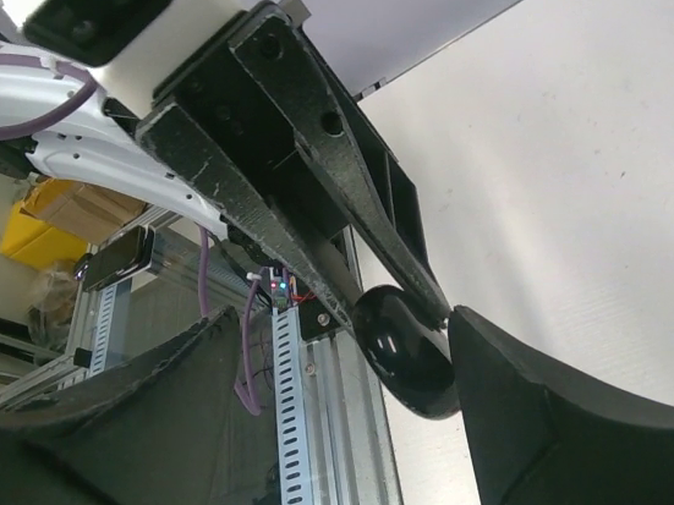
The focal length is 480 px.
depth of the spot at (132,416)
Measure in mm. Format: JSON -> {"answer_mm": 75}
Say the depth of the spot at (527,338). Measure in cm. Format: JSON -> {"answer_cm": 39.9}
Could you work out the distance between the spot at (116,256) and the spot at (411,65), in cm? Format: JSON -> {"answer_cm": 58.2}
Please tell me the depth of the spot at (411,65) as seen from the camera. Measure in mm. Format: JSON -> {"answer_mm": 726}
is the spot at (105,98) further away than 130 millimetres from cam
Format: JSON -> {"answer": true}
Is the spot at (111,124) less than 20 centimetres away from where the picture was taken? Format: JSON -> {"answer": false}
